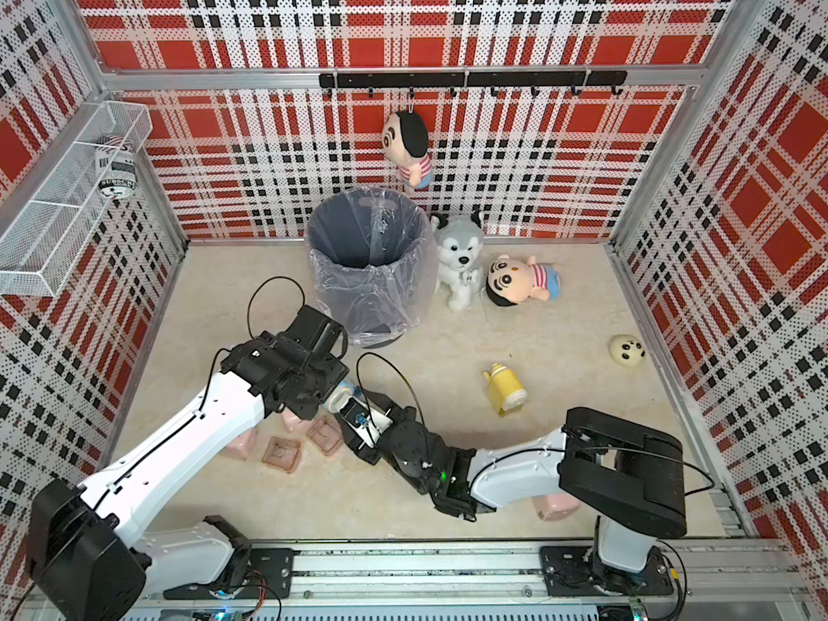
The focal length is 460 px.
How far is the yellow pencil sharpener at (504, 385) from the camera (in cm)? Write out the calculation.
Opposite edges: (497, 362), (512, 408)
Actual span ≈ 8.9 cm
Span in the image = sqrt((512 - 497)^2 + (408 - 362)^2) = 48 px
Distance = focal length * actual span / span in the image = 460 * 8.9 / 48 = 85.3 cm
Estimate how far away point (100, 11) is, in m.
0.834
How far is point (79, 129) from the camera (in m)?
0.831
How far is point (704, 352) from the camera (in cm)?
96.8
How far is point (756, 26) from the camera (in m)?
0.821
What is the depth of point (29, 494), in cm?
74.1
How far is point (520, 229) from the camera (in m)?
1.271
